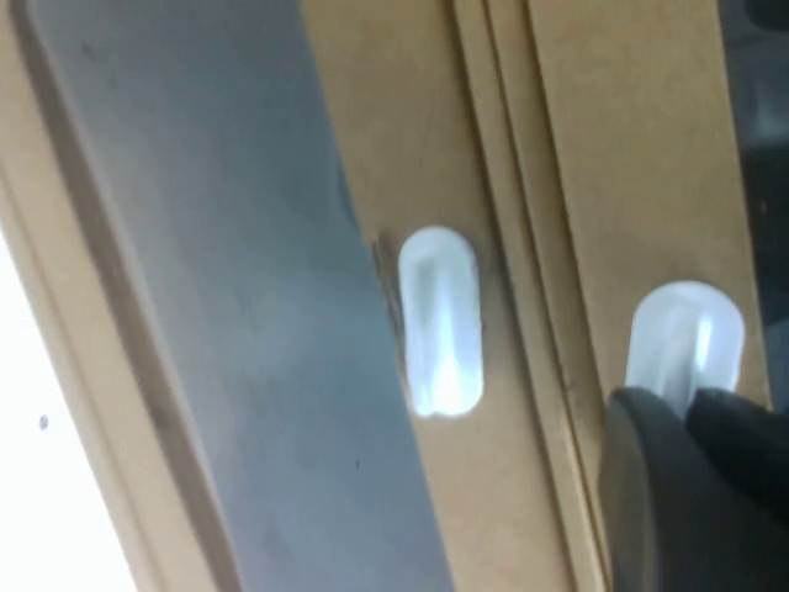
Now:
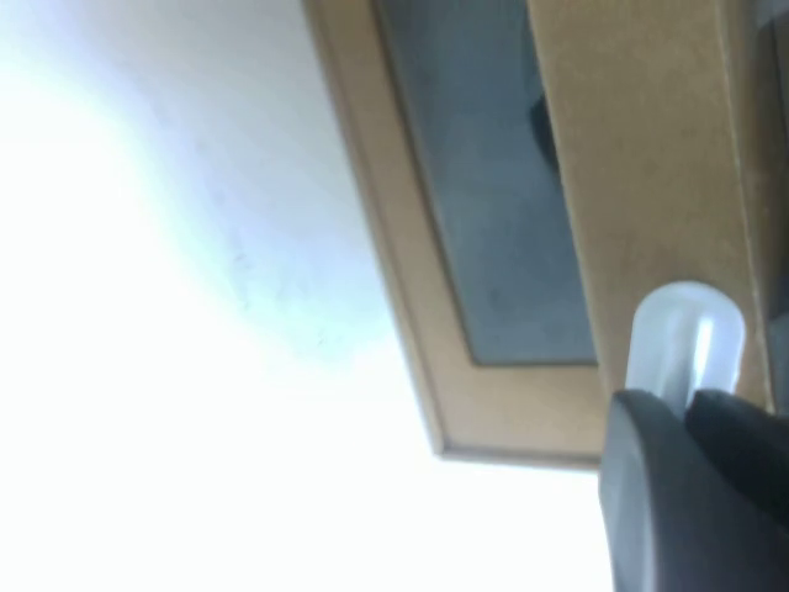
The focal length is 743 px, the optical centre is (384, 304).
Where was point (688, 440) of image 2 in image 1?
on the gripper
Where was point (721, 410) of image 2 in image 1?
on the gripper
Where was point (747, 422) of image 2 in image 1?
on the gripper
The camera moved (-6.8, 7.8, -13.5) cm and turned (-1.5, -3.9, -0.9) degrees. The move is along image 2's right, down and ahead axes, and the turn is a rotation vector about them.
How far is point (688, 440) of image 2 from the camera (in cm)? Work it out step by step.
Match in image 1: it moves with the camera, so can't triangulate
Depth ≈ 8.9 cm
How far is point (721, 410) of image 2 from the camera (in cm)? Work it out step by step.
Match in image 1: it moves with the camera, so can't triangulate
Depth ≈ 10.2 cm
